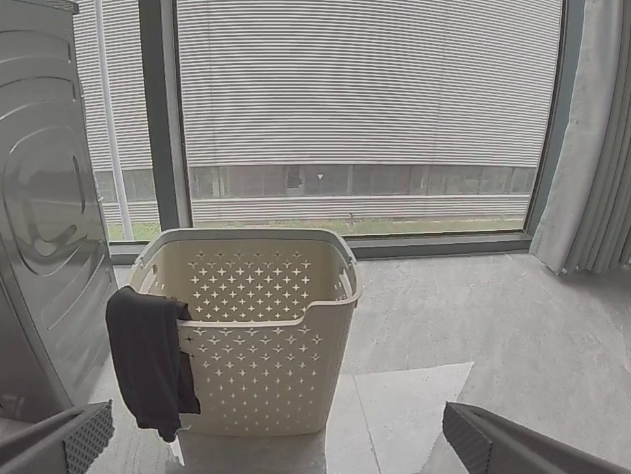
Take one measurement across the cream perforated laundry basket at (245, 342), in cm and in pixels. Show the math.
True span: about 41.1 cm
Endpoints: (244, 229), (246, 435)
Apparent span = sqrt((246 - 244)^2 + (435 - 229)^2) = 206 px
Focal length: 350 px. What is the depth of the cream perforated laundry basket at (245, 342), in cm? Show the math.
Distance = focal length * true span / apparent span = 350 * 41.1 / 206 = 69.8 cm
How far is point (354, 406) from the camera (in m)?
0.710
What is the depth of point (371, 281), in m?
1.154
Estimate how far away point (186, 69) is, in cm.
106.6
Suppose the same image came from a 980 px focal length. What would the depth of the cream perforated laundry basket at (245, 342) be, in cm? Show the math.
Distance = focal length * true span / apparent span = 980 * 41.1 / 206 = 195.5 cm
